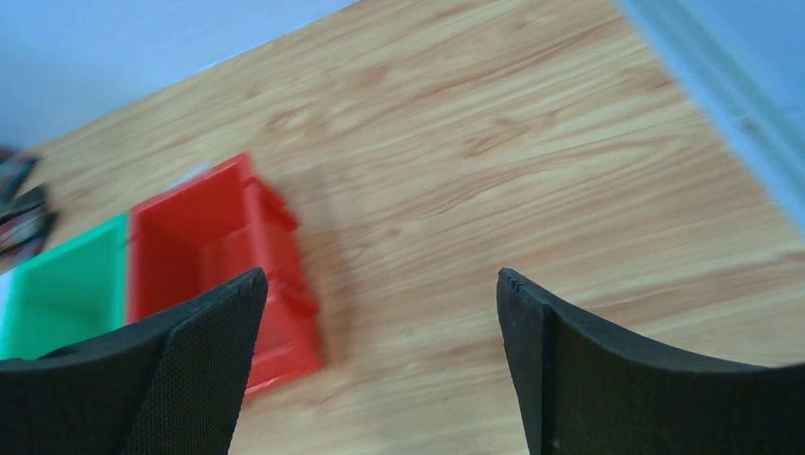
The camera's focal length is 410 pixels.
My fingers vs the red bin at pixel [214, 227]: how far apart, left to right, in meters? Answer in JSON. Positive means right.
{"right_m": -0.171}
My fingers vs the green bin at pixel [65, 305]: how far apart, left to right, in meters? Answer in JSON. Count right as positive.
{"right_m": -0.305}
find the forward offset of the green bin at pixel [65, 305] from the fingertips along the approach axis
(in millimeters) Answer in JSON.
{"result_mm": 104}
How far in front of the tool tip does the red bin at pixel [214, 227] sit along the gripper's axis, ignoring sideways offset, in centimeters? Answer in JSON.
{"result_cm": 16.7}
